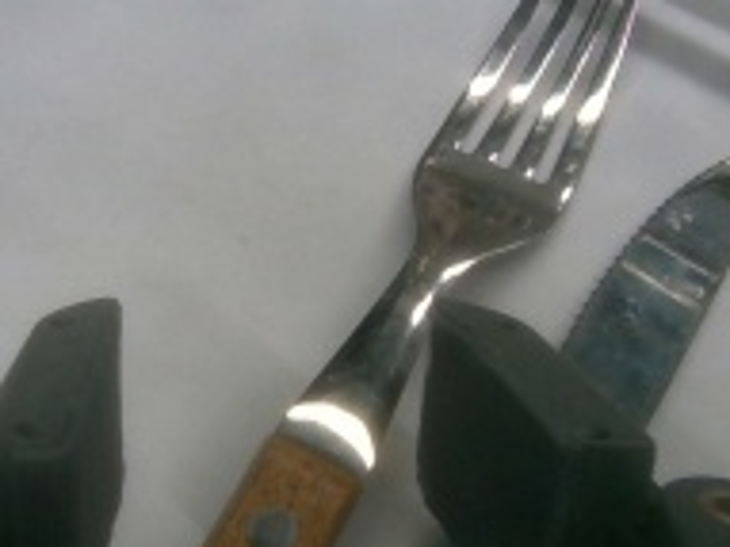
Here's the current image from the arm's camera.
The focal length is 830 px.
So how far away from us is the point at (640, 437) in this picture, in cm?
7.4 cm.
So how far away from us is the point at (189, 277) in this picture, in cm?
13.4 cm.
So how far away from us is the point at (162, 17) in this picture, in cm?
16.0 cm.
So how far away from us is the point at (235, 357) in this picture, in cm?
12.8 cm.
